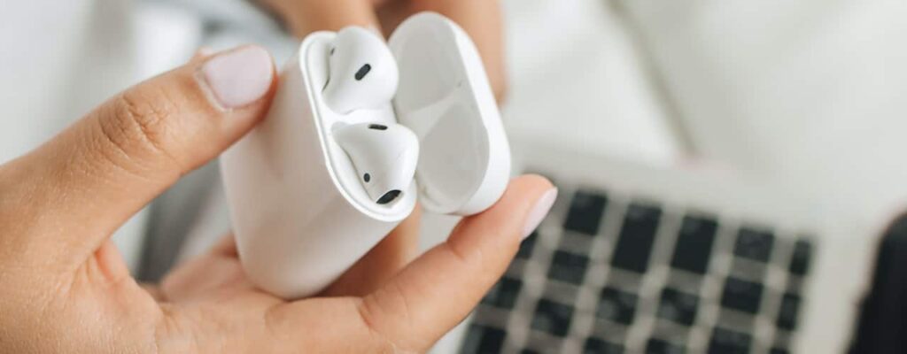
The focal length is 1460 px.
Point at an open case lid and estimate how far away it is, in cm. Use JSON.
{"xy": [449, 116], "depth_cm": 28.7}
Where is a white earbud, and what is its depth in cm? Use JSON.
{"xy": [360, 72], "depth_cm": 28.2}
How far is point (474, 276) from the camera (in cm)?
30.5
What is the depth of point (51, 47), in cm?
36.9
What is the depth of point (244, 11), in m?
0.42
